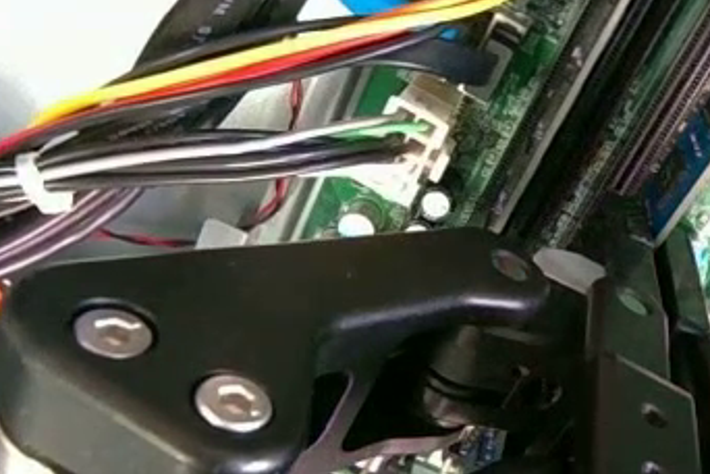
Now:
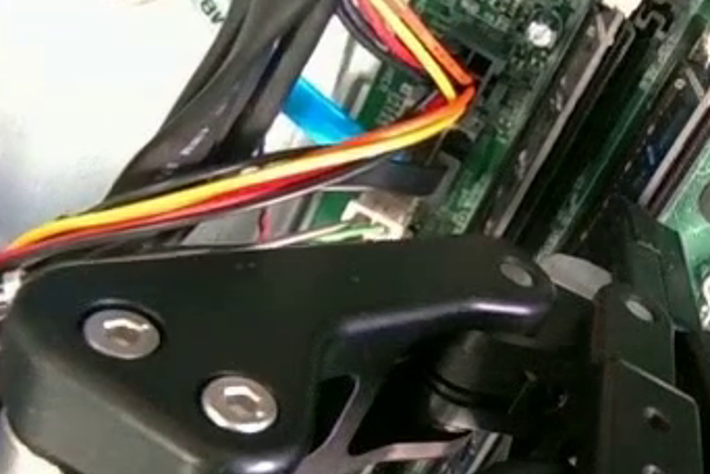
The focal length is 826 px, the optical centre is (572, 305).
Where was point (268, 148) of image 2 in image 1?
[307, 16]
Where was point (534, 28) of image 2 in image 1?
out of view
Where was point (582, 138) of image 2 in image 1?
[641, 31]
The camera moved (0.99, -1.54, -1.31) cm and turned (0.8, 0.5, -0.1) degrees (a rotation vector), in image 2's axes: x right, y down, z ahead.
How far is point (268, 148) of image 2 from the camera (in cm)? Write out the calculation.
Same point in image 1: (307, 16)
Lens distortion: small
Without the rotation = (307, 16) rotated by (-0.8, -0.5, 0.1) degrees = (301, 28)
Shift in y = 28 - 148 = -120 px
Pixels from centre = 28 - 305 = -277 px
Depth = (focal length * move down - pixels from centre * move ahead) / shift = (826 * (-1.54) - (-277) * (-1.31)) / (-120) = (-1272.04 - 362.87) / (-120) = -1634.91 / (-120) = 13.6 cm
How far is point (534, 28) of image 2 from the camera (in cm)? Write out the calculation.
Same point in image 1: out of view, so can't triangulate
Depth by eye ~ 15.8 cm
